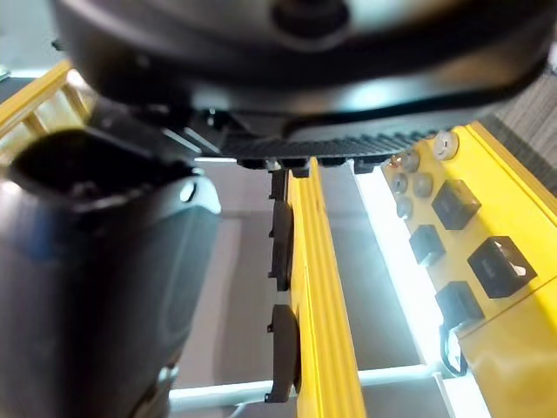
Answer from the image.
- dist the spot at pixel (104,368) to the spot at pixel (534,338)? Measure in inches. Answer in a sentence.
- distance from the spot at pixel (104,368) to the spot at pixel (534,338) is roughly 31.1 inches
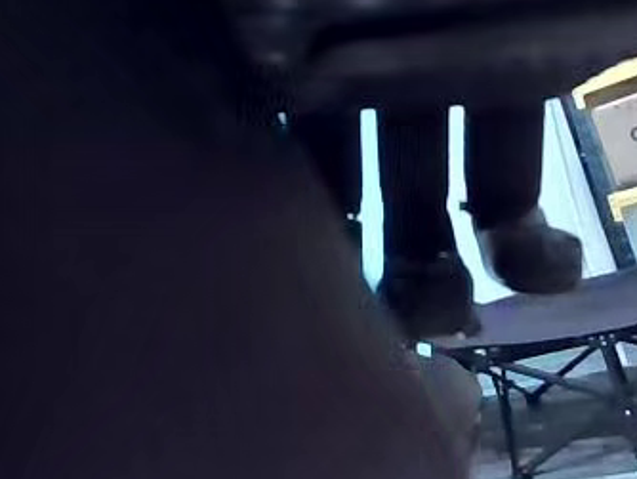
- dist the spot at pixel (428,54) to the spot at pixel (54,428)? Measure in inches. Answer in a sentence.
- distance from the spot at pixel (428,54) to the spot at pixel (54,428) is roughly 1.9 inches
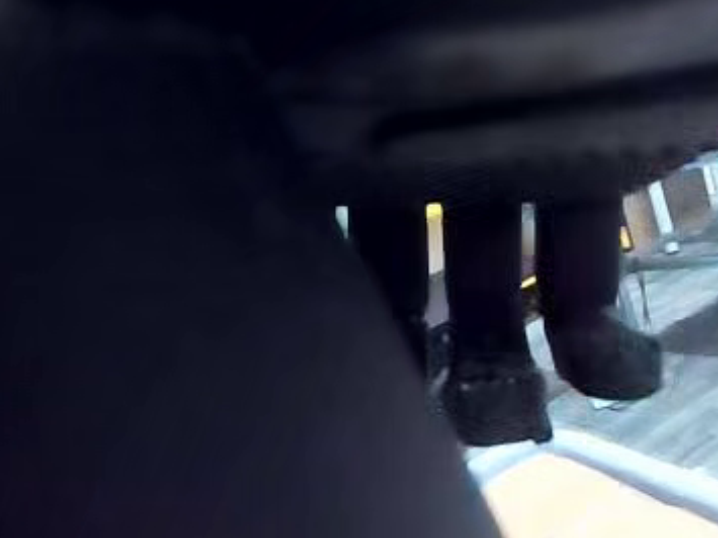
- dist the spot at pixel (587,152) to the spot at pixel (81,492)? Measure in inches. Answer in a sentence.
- distance from the spot at pixel (587,152) to the spot at pixel (81,492) is roughly 2.3 inches
